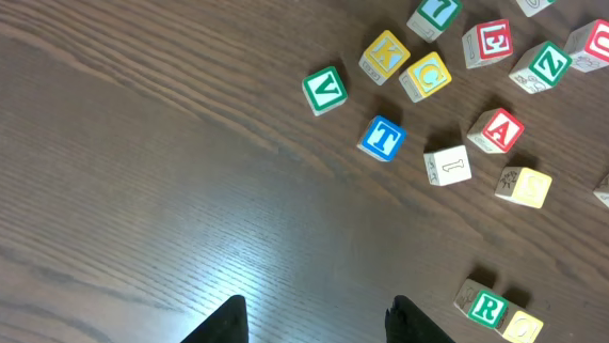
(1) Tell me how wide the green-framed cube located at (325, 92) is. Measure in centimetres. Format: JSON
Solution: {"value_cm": 3.3}
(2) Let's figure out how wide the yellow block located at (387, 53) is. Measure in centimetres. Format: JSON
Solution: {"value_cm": 3.0}
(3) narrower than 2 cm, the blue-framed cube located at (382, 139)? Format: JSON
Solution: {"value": false}
